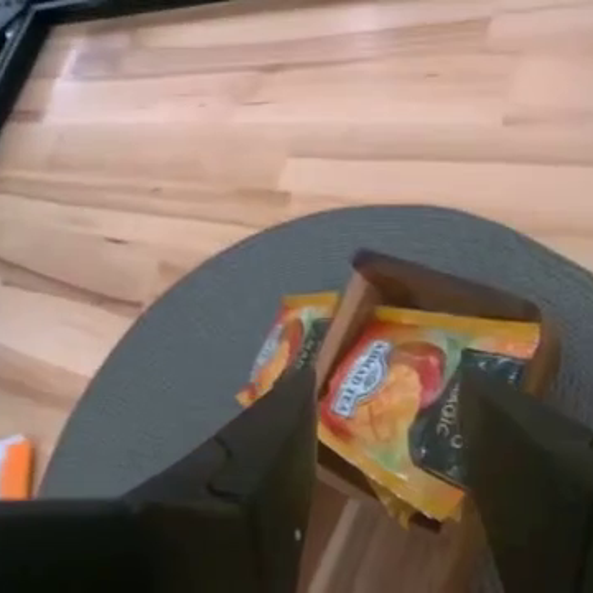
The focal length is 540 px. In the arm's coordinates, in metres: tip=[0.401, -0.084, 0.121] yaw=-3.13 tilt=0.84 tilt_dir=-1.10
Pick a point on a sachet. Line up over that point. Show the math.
Sachet: pixel (409, 410)
Where the gripper would land: (511, 449)
Error right in the picture ≈ -0.022 m
Error up in the picture ≈ 0.008 m
Picture right, in the arm's axes = (cos(yaw), sin(yaw)) = (cos(-3.13), sin(-3.13)) = (-1.000, -0.012)
Picture up, in the arm's axes = (-sin(yaw), cos(yaw)) = (0.012, -1.000)
Move = error right · picture right + error up · picture up = -0.022 · (-1.000, -0.012) + 0.008 · (0.012, -1.000) = (0.022, -0.008) m
New position = tip + move = (0.401, -0.084) + (0.022, -0.008) = (0.423, -0.092) m
Length of the move = √(0.022² + (-0.008)²) = 0.023 m
Already lined up (within 0.02 m)? 0.023 ≥ 0.02, so no
